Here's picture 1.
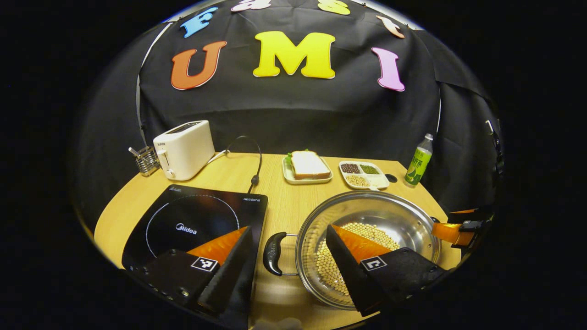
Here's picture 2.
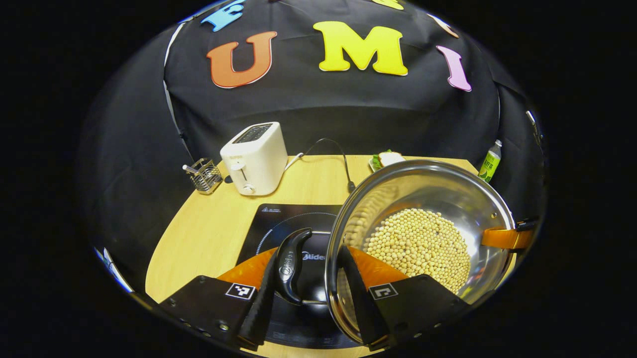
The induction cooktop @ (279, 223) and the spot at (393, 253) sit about 0.201 meters from each other.
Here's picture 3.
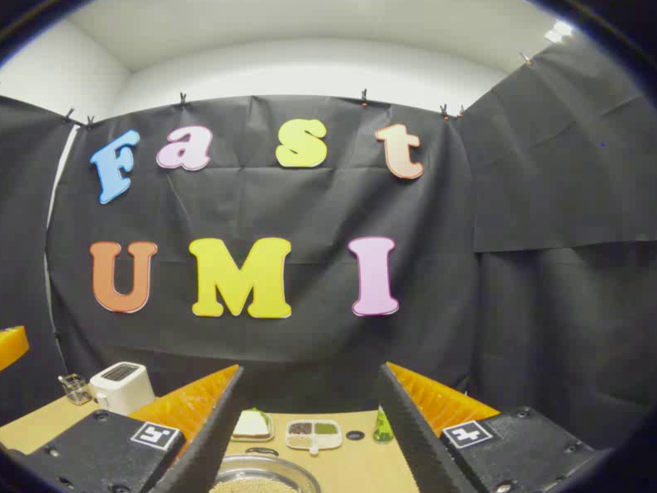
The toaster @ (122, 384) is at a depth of 0.488 meters.
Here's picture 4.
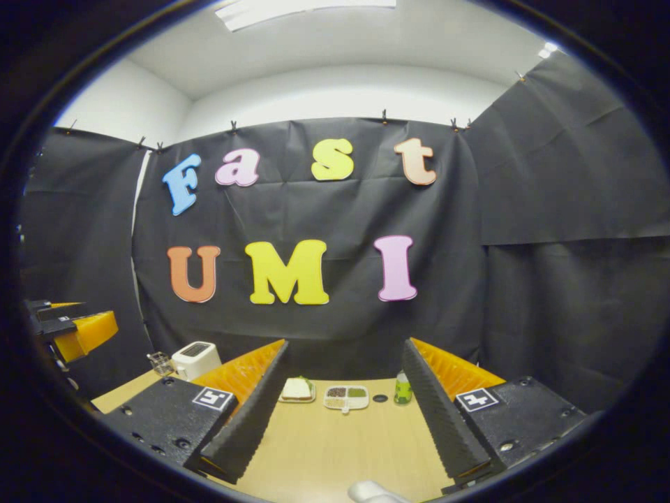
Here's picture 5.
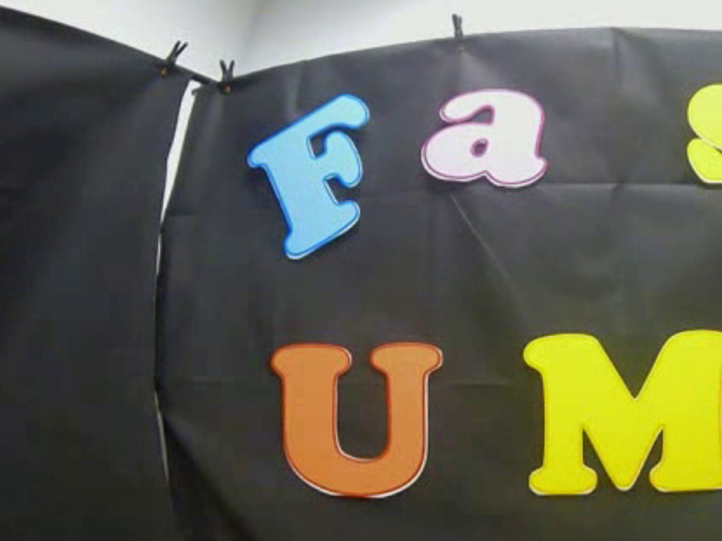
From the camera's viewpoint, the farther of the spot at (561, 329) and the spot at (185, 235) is the spot at (185, 235).
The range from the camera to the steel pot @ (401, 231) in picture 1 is 0.202 meters.
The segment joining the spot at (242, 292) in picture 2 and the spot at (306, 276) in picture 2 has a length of 0.165 meters.
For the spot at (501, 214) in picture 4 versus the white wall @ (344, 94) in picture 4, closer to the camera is the spot at (501, 214) in picture 4.
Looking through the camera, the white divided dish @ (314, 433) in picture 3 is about 0.578 meters away.
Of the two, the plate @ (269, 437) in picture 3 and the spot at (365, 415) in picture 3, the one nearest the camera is the plate @ (269, 437) in picture 3.
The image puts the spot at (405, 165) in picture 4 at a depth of 0.977 meters.
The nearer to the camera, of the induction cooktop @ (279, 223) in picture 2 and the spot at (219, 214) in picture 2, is the induction cooktop @ (279, 223) in picture 2.
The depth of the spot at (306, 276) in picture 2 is 0.192 meters.
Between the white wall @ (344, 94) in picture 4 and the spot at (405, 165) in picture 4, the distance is 0.709 meters.
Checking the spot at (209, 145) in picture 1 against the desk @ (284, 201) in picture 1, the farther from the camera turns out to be the spot at (209, 145) in picture 1.
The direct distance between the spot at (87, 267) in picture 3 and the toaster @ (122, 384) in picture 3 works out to 0.585 meters.
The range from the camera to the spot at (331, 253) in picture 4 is 0.967 meters.
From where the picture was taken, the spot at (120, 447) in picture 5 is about 0.888 meters away.
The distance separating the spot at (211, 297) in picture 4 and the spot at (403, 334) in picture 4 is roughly 0.903 meters.
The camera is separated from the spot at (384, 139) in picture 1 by 0.598 meters.
